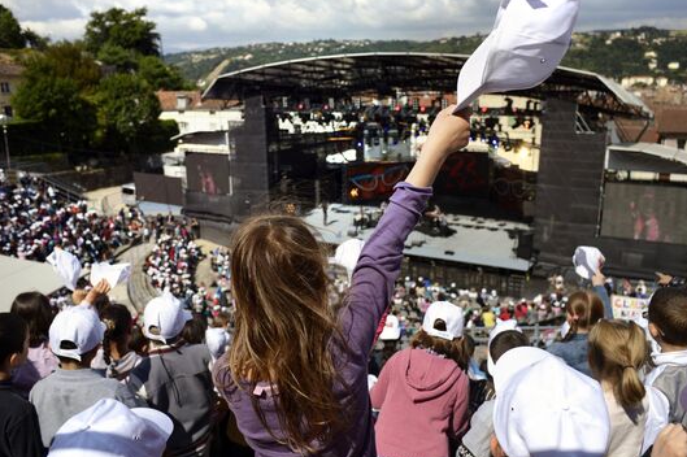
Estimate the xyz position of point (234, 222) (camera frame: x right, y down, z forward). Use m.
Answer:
(-4.01, -0.21, 19.84)

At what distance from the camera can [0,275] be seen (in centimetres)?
655

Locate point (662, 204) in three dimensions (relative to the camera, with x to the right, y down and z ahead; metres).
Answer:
(8.35, -0.63, 14.26)

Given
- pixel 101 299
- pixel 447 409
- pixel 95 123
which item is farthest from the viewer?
pixel 95 123

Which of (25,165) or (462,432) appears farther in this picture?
(25,165)

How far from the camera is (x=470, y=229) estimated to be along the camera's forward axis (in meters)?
20.2

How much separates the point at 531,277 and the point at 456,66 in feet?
23.2

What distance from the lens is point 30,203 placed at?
18.6 m

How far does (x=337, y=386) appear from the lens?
1.19 metres

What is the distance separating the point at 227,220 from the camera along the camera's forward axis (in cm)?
1999

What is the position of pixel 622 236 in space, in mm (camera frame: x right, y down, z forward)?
(7518, 229, 14660)

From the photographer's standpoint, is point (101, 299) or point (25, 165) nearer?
point (101, 299)

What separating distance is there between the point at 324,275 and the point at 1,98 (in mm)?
38395

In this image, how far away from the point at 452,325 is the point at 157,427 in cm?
135

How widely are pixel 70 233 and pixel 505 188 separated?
17.8 meters

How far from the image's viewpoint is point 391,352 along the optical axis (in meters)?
4.10

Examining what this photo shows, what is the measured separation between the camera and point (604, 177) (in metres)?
14.8

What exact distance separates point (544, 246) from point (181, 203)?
1492 cm

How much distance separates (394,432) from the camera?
7.05 feet

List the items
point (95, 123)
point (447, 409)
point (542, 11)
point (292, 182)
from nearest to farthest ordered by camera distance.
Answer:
1. point (542, 11)
2. point (447, 409)
3. point (292, 182)
4. point (95, 123)

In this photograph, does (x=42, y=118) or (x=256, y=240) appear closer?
(x=256, y=240)

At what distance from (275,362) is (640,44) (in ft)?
246

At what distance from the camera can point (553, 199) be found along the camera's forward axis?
49.7ft
